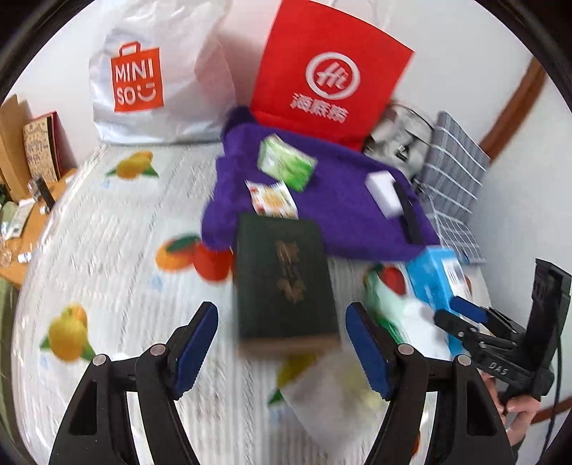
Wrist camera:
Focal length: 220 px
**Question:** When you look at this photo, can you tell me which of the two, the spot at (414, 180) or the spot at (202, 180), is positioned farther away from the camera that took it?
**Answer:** spot at (414, 180)

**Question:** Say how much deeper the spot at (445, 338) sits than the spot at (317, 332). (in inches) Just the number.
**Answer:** 2.0

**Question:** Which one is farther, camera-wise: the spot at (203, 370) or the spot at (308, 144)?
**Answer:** spot at (308, 144)

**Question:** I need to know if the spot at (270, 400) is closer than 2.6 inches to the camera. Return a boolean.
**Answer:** false

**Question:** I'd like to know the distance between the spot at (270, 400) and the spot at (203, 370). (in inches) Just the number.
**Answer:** 2.6

